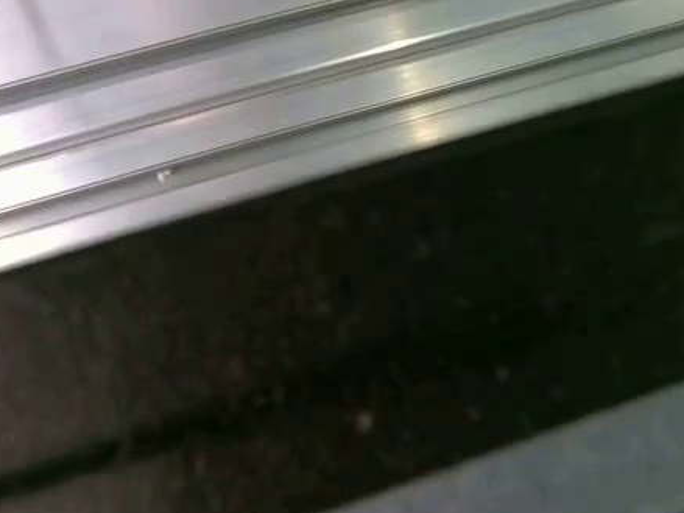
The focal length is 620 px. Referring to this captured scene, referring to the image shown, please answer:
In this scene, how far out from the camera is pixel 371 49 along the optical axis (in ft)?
0.70

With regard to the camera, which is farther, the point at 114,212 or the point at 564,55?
the point at 564,55

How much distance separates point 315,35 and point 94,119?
79 mm

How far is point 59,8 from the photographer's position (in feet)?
0.66

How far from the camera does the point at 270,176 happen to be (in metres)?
0.20

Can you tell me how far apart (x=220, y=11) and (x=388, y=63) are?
0.06 m

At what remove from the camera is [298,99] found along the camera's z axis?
0.680 feet

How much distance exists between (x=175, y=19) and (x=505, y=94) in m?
0.12

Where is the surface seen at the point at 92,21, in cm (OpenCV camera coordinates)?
(-8.3, -7.9, 20.2)

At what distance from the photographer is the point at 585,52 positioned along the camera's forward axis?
0.728ft

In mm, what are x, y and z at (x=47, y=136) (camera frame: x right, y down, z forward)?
(-96, -39, 195)

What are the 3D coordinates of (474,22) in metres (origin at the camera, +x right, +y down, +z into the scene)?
(0.046, -0.082, 0.219)

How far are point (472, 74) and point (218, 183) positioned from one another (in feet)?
0.31

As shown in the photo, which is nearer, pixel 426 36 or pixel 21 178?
pixel 21 178

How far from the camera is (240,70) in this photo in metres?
0.21

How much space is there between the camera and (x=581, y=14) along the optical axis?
0.22 m

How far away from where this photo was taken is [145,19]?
0.669ft

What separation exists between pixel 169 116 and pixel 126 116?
0.045 feet

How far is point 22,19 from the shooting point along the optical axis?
0.652 ft
